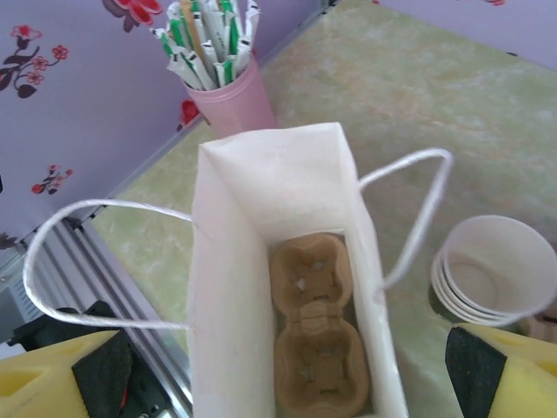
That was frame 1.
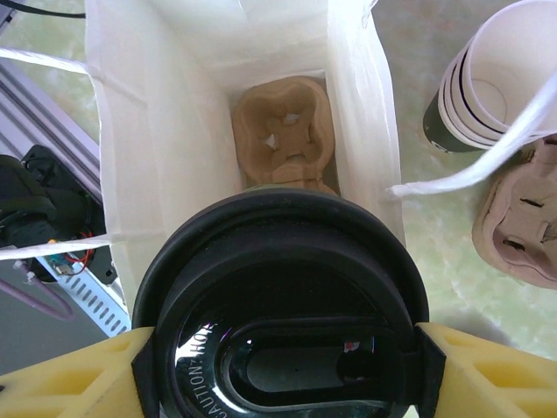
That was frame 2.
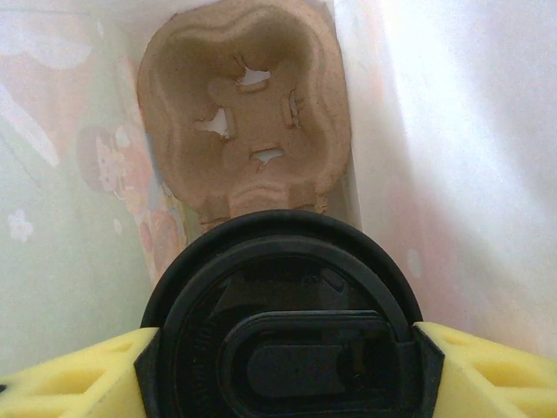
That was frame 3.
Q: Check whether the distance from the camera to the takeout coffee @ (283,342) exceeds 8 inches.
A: No
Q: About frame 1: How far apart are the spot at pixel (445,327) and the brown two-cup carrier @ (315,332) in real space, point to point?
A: Looks like 6.4 inches.
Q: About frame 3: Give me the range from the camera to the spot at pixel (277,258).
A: It's about 3.4 inches away.
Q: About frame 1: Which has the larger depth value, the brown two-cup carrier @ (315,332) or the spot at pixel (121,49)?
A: The spot at pixel (121,49) lies farther out.
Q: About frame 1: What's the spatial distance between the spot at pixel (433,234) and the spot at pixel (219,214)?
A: They're about 12.5 inches apart.
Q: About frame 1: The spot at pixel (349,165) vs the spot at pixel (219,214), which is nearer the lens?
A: It's the spot at pixel (349,165).
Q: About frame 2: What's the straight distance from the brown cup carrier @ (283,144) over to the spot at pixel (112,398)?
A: About 12.9 inches, straight-line.
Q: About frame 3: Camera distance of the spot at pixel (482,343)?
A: About 3.0 inches.
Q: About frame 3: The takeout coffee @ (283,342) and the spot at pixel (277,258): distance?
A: I get 0.8 inches.
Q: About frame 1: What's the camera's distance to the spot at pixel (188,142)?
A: The camera is 25.3 inches from the spot at pixel (188,142).
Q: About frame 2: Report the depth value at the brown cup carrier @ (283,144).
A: 14.6 inches or so.
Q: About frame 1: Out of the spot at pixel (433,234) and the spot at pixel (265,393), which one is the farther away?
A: My answer is the spot at pixel (433,234).
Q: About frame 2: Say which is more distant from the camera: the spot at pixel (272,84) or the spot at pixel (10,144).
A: The spot at pixel (10,144) is the more distant one.
